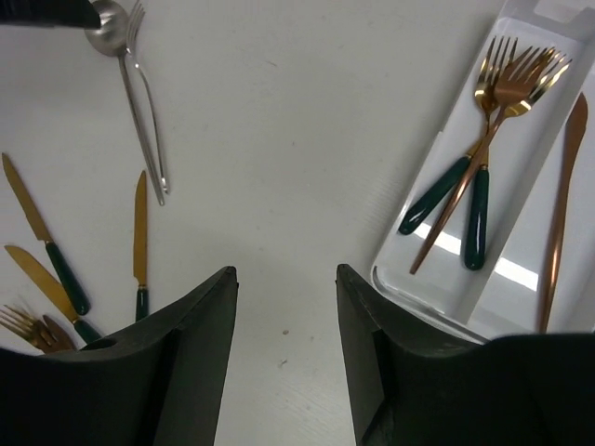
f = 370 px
> To open up the sideways distance to the gold knife near (x=139, y=262), should the arm shift left or right as seen by the wrist camera?
Right.
> Sliding the camera sideways to centre the gold knife near (x=139, y=262), which way should it move, right or left?
Left.
> Sideways bump of the copper fork near (x=522, y=85) with the gripper: leading edge is right or left, camera view?
Right.
> To line up the gripper with the copper fork near (x=522, y=85), which way, right or left, should the copper fork near (x=522, y=85) be moved in the camera's view?
Left.
